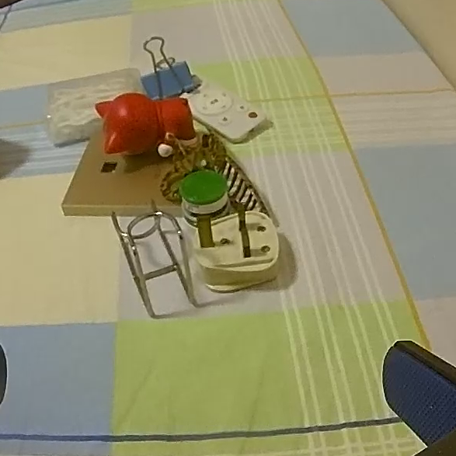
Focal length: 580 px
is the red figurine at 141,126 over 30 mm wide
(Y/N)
Y
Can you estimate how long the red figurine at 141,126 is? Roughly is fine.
65 mm
